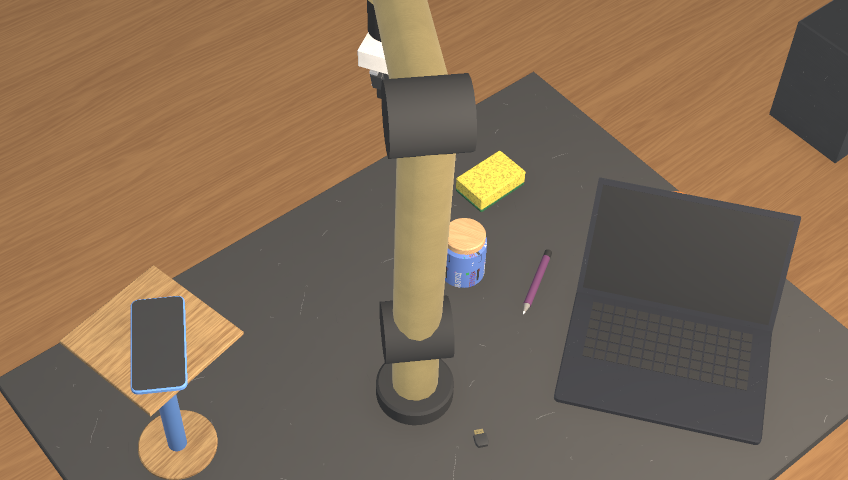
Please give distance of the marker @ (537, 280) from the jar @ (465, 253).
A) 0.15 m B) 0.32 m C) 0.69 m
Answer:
A) 0.15 m
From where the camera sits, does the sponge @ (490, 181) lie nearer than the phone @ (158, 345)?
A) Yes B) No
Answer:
B) No
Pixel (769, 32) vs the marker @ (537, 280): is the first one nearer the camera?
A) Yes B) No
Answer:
B) No
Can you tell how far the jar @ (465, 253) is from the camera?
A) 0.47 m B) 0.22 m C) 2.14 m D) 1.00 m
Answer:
C) 2.14 m
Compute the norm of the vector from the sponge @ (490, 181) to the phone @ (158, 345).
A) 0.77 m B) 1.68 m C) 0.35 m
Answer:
A) 0.77 m
